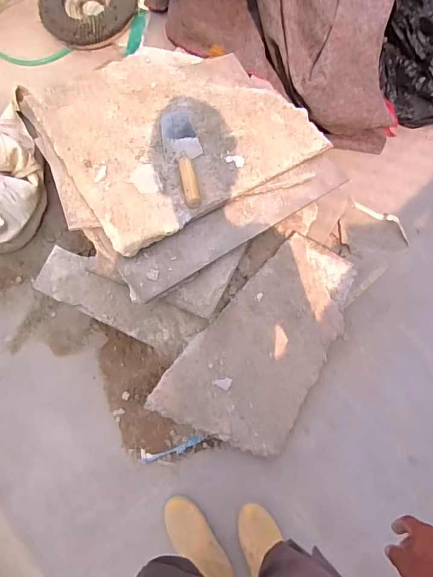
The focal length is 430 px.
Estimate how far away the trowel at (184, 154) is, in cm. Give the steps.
Endpoints: (165, 113), (200, 202)
True size ≈ 22.8 cm
Apparent size = √((200 - 165)² + (202 - 113)²) = 96 px
Depth = focal length × true size / apparent size = 430 × 22.8 / 96 = 102.1 cm
